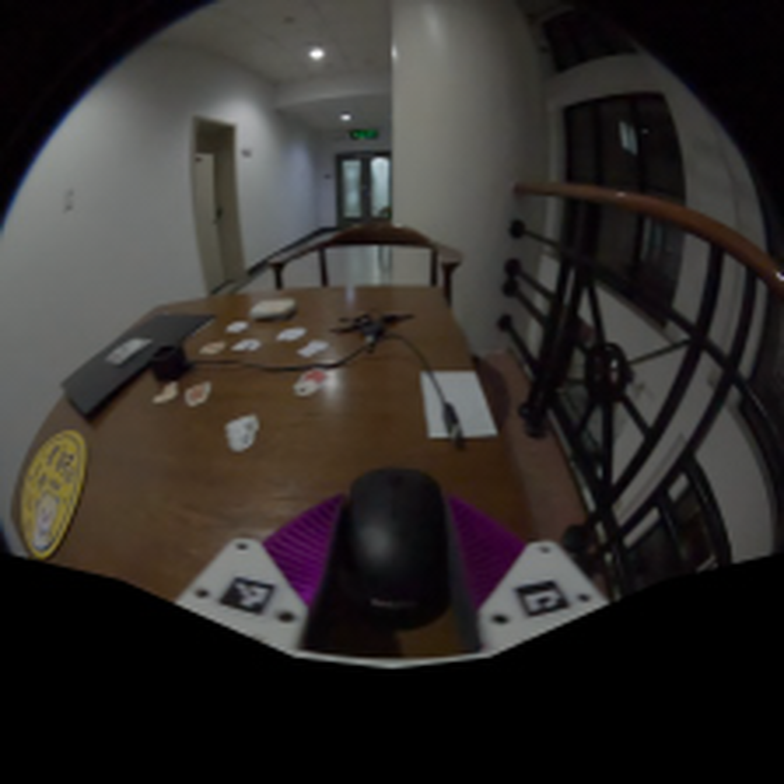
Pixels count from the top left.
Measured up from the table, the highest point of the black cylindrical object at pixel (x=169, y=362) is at 3 cm.
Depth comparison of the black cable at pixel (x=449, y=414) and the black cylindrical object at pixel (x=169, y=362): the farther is the black cylindrical object.
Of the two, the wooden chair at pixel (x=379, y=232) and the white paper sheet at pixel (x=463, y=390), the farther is the wooden chair.
